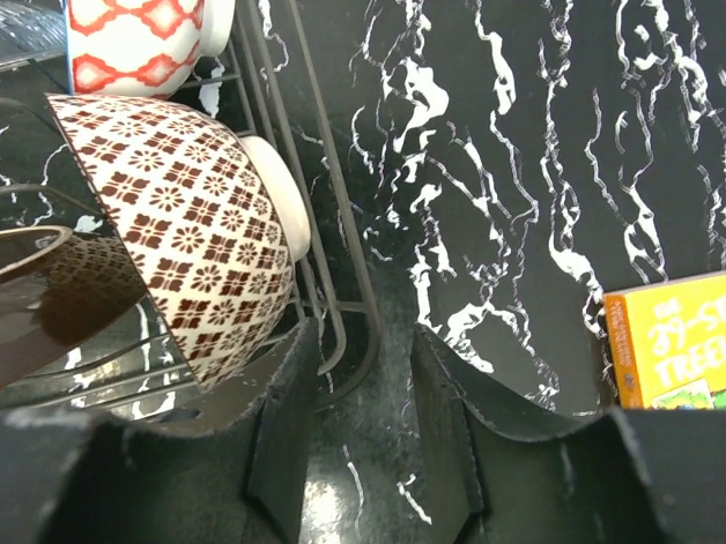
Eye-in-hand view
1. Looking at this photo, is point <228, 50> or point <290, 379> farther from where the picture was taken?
Given point <228, 50> and point <290, 379>, the farther one from the lens is point <228, 50>.
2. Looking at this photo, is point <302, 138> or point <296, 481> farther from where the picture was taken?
Given point <302, 138> and point <296, 481>, the farther one from the lens is point <302, 138>.
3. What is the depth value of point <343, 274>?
From the viewpoint of this photo, point <343, 274> is 26.0 centimetres away.
